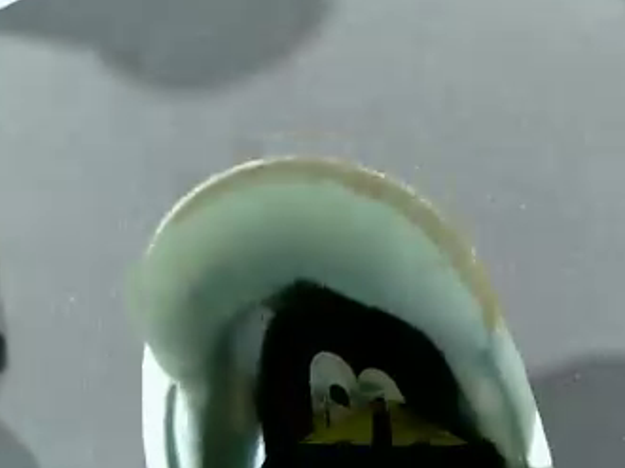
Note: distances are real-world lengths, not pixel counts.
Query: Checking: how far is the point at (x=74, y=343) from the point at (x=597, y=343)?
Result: 9.4 inches
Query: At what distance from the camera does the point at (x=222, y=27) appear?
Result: 8.1 inches
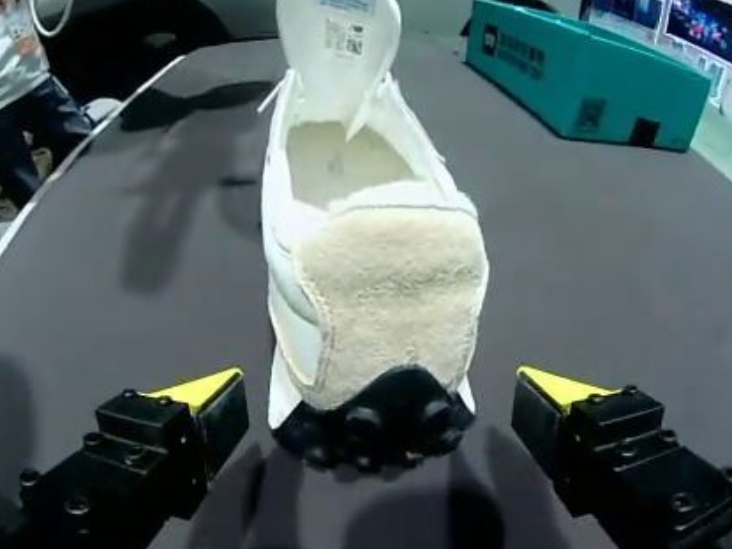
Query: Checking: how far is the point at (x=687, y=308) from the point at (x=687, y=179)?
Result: 11.1 inches
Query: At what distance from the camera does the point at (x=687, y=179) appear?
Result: 13.8 inches
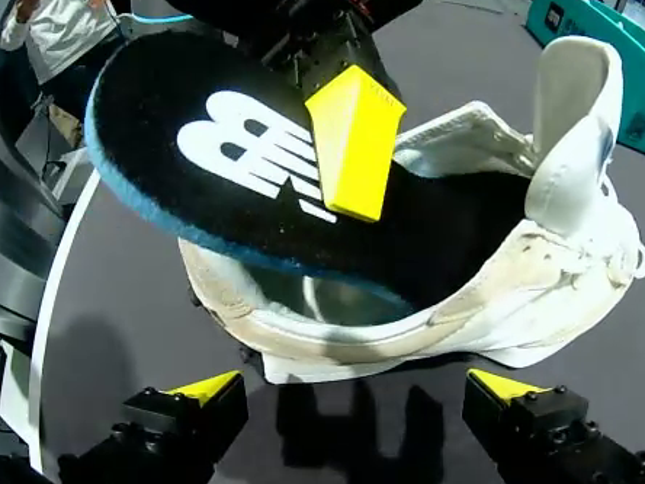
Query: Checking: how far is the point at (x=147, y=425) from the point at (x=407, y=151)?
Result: 5.4 inches
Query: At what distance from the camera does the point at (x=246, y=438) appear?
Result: 6.2 inches
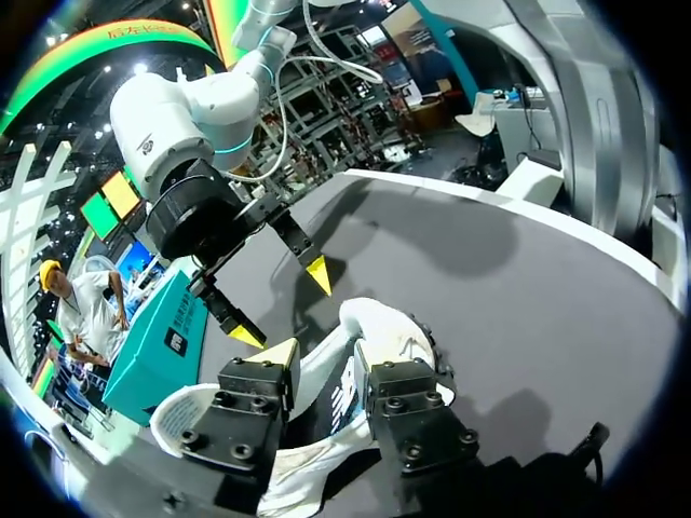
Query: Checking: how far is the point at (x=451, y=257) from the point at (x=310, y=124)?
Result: 86.9 inches
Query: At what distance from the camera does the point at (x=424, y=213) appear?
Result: 14.5 inches
